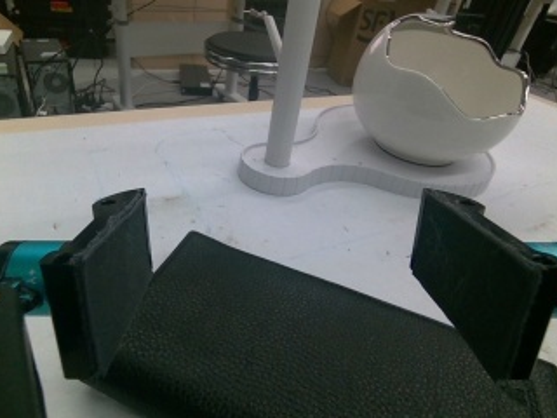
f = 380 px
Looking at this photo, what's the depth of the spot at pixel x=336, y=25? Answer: 273.2 cm
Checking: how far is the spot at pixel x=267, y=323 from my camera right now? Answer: 16.8 cm
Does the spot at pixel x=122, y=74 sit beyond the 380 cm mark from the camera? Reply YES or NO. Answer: NO
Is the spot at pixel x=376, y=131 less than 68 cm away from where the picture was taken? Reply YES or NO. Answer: YES
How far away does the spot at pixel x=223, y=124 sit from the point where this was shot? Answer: 37.3 cm
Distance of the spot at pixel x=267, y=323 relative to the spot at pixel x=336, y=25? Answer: 293.4 cm
